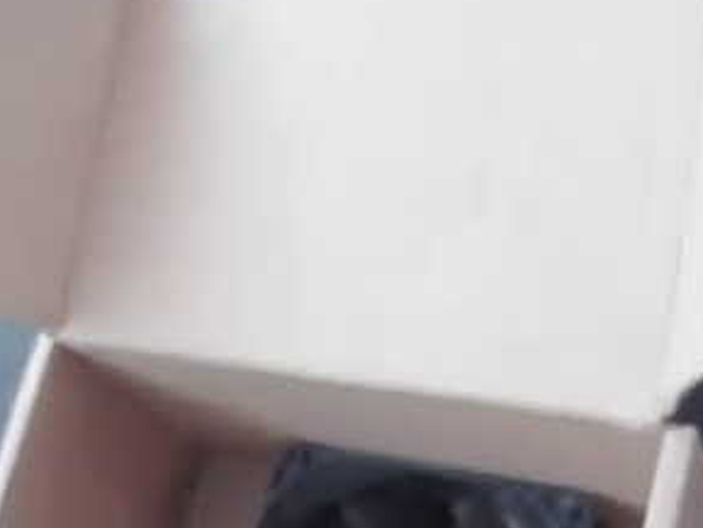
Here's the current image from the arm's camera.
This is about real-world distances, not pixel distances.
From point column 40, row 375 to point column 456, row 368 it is 12 centimetres.
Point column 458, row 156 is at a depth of 30 centimetres.
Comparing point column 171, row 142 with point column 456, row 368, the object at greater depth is point column 171, row 142.
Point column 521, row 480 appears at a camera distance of 34 centimetres.
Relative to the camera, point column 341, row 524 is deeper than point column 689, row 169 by 8 centimetres.
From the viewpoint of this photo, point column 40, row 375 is 34 centimetres away.
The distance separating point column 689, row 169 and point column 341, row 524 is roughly 14 centimetres.
